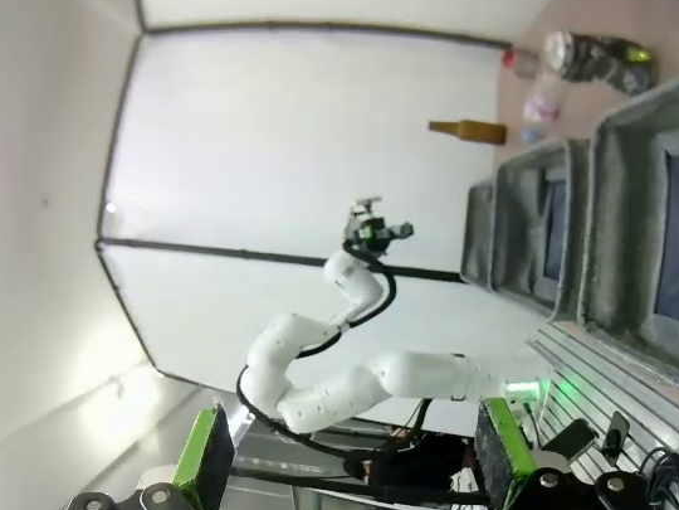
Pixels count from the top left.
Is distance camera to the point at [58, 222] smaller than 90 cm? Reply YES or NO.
NO
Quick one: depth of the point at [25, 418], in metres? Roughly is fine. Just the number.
1.59
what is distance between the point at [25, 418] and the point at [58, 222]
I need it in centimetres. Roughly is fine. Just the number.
88
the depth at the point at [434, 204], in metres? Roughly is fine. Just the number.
1.50
